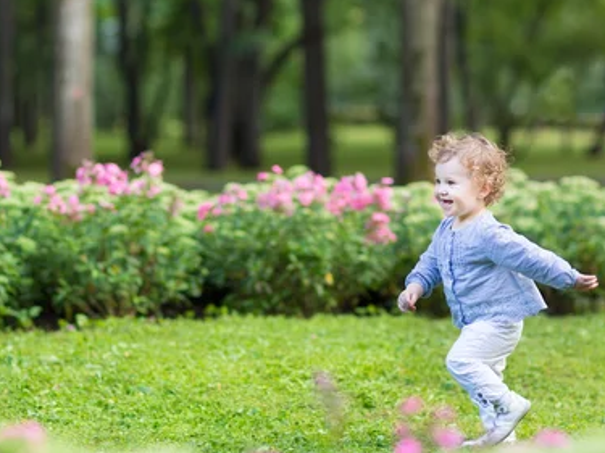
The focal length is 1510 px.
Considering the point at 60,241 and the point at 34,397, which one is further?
the point at 60,241

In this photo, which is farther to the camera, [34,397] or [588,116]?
[588,116]

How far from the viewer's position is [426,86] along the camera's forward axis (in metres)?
17.9

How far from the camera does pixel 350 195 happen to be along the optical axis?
1124 cm

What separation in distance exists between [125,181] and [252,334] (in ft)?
5.49

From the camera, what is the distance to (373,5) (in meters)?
35.8

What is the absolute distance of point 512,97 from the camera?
4077cm

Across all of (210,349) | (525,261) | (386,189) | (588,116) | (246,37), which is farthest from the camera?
(588,116)

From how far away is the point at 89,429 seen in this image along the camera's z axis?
701cm

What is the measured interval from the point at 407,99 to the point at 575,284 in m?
12.0

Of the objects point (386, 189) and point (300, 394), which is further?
point (386, 189)

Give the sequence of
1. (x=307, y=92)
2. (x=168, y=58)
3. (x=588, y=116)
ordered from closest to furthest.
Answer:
(x=307, y=92) → (x=168, y=58) → (x=588, y=116)

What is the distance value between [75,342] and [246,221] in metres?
2.27

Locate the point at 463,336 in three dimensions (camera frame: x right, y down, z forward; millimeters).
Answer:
(700, 476, 6525)

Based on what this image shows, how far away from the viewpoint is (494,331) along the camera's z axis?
6488 millimetres

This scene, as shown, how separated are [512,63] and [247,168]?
12.2m

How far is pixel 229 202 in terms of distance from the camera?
37.2ft

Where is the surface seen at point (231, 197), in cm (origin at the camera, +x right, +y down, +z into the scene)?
(-54, -22, 1142)

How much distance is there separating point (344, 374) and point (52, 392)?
1616 millimetres

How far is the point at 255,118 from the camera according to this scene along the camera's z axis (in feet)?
103

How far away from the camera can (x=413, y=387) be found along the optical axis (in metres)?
8.09

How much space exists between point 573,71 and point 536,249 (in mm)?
36542

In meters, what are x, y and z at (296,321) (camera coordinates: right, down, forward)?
(-0.04, 0.66, 10.45)
